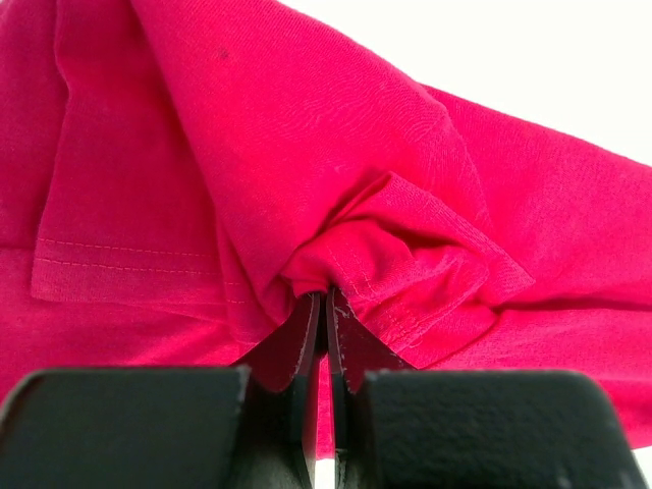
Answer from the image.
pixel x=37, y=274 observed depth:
5.1 in
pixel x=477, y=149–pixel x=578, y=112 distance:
2.1 in
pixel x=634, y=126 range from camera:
7.4 in
